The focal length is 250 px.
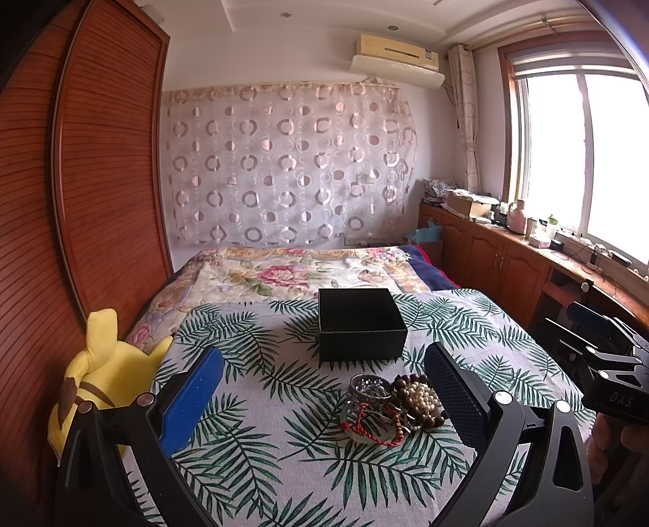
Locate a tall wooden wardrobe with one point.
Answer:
(93, 182)

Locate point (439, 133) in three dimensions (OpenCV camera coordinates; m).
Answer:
(1.137, -1.414, 1.982)

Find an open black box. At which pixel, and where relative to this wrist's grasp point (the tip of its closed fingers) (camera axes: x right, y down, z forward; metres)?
(361, 324), offset (0.068, 0.052, 0.314)

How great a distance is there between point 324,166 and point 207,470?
217.6 cm

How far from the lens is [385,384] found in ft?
0.96

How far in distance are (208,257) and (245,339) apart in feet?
3.68

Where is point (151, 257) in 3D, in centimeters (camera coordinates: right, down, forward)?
(-87.2, -9.5, 104.1)

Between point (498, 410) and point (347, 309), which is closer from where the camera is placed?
point (498, 410)

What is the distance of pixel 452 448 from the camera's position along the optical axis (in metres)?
0.21

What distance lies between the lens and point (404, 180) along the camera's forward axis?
2.14 m

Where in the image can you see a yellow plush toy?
(102, 373)

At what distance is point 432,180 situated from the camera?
2.17 m

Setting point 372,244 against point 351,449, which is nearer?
point 351,449

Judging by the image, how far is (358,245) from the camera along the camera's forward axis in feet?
7.73

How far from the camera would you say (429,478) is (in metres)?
0.18

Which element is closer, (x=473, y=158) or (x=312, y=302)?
(x=312, y=302)

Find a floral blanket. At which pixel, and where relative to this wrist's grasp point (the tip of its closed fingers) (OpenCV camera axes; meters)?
[292,275], offset (-0.162, -0.036, 1.152)

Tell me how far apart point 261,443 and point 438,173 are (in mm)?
2582

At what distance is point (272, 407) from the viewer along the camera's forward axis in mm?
278

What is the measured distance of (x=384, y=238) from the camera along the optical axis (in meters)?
2.33

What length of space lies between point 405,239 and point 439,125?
1.25 metres
